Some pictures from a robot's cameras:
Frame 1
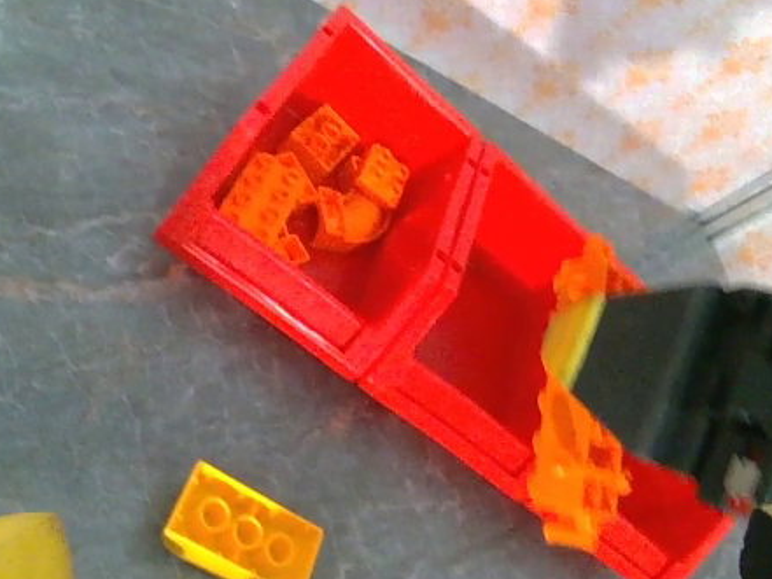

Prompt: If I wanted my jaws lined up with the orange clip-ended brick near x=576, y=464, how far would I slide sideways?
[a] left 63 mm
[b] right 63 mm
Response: [b] right 63 mm

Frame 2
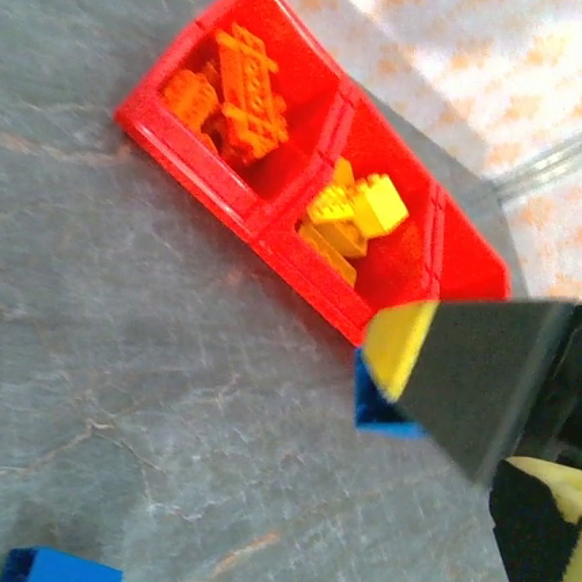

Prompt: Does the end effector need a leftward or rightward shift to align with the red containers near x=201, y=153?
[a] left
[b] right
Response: [a] left

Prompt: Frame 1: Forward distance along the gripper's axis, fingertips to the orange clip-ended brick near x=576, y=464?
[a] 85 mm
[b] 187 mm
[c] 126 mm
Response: [c] 126 mm

